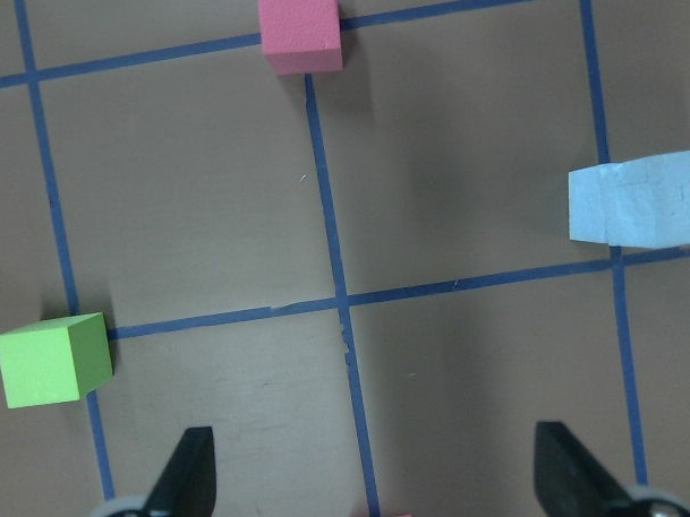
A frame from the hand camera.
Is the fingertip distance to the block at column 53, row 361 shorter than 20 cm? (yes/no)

no

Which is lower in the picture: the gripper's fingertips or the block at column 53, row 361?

the gripper's fingertips

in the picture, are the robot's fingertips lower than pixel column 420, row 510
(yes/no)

no

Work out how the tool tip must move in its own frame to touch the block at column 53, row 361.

23.6 cm to the left, then 6.3 cm down, then 25.4 cm forward

